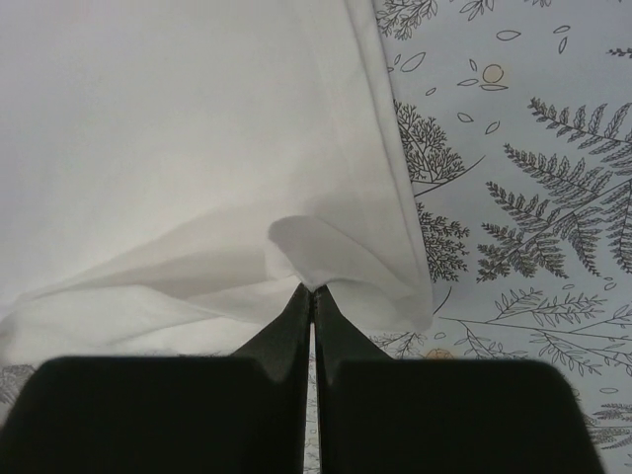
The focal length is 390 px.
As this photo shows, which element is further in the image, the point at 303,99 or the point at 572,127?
the point at 303,99

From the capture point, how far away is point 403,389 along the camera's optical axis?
3.2cm

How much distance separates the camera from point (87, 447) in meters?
0.030

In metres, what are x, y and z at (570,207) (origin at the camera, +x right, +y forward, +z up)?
(0.112, 0.169, 0.015)

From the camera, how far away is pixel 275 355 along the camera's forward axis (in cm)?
7.9

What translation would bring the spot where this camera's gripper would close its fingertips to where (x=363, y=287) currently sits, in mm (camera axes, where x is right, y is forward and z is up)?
(28, 66, -7)

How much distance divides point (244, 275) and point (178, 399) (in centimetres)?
21.8

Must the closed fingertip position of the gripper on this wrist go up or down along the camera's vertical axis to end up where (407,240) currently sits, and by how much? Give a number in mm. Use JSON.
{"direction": "up", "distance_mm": 20}

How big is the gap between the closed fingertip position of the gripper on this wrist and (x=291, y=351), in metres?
0.067

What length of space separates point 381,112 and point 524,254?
0.097m

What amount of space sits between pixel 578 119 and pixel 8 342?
488 mm

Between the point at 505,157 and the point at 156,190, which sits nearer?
the point at 505,157

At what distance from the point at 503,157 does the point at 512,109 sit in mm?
20

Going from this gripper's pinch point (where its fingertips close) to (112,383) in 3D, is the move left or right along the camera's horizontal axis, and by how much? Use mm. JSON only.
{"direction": "left", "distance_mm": 16}

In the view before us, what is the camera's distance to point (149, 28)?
189 mm

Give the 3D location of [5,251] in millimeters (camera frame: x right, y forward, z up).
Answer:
(-260, 320, -8)

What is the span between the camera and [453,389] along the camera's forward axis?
3.2cm

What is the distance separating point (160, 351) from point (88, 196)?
0.131 meters

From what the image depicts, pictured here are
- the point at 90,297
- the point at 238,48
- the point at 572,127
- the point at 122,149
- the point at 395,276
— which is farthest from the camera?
the point at 90,297

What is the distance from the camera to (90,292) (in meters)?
0.309

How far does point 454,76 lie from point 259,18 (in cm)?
8.9

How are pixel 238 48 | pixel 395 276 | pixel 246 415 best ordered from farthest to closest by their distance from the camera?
pixel 395 276, pixel 238 48, pixel 246 415

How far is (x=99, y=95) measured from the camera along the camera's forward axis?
0.713 ft

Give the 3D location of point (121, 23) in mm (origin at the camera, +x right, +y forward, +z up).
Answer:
(-98, 193, 110)

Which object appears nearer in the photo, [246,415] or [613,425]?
[246,415]

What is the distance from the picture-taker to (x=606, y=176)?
15.9cm

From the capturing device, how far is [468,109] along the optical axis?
0.163 metres
